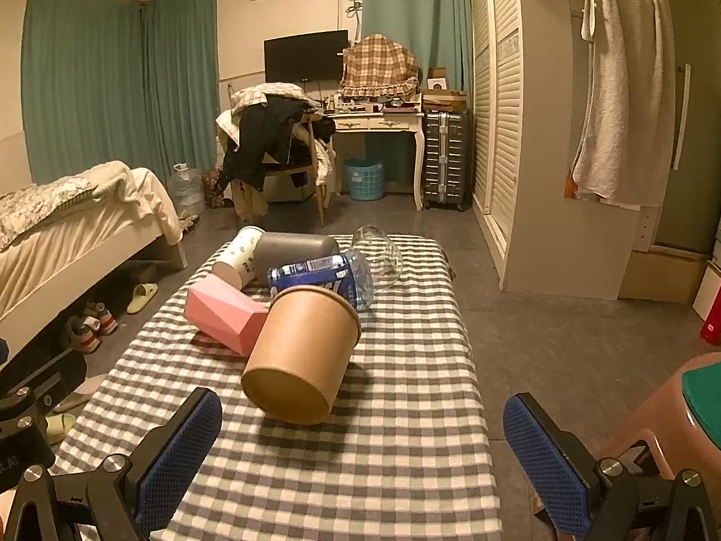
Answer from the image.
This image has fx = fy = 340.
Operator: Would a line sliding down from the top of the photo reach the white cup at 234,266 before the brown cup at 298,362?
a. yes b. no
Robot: a.
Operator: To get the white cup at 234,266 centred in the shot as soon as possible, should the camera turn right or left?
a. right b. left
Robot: b.
